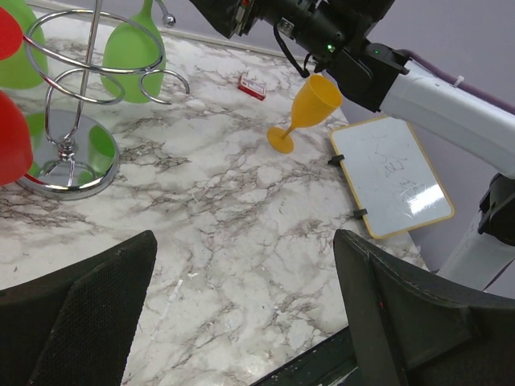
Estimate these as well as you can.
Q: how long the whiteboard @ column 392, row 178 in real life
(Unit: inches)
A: My estimate is 11.6 in.
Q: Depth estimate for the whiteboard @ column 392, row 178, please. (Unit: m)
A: I'd say 0.759 m.
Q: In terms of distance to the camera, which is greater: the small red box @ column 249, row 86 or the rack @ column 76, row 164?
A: Looks like the small red box.
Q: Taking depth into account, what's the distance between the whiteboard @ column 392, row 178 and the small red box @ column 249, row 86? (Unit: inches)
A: It's about 16.1 in.
